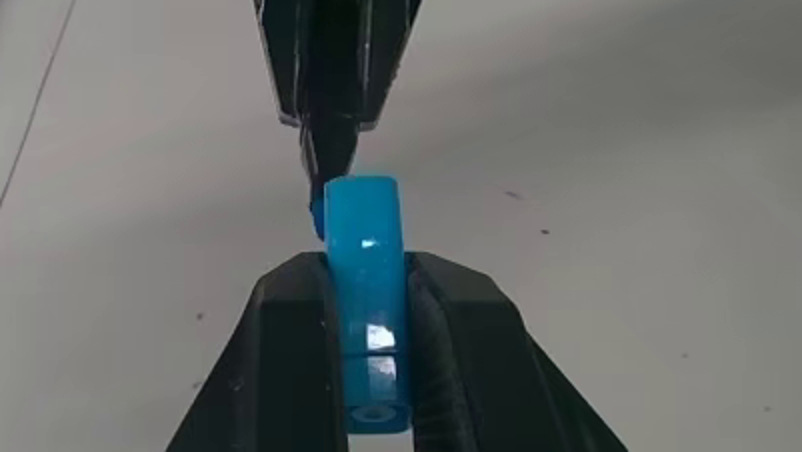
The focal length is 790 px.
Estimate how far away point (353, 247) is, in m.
0.097
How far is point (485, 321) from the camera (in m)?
0.079
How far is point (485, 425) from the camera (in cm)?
6.6
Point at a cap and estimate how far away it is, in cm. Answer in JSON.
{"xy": [365, 275], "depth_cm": 9.5}
